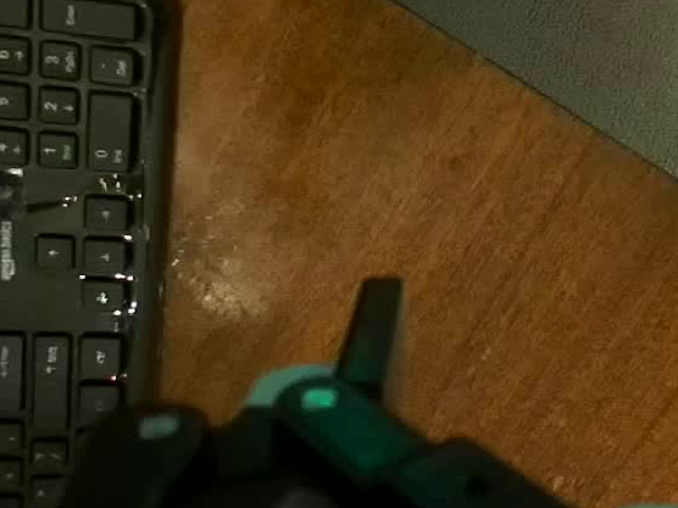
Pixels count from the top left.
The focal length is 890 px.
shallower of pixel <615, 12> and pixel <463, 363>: Pixel <463, 363>.
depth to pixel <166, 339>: 44.4 cm.
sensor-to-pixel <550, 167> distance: 42.4 cm.
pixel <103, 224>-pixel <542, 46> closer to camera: Pixel <103, 224>.
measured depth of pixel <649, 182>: 42.7 cm.
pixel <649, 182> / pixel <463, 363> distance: 13.1 cm.
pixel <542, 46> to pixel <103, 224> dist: 87.0 cm.
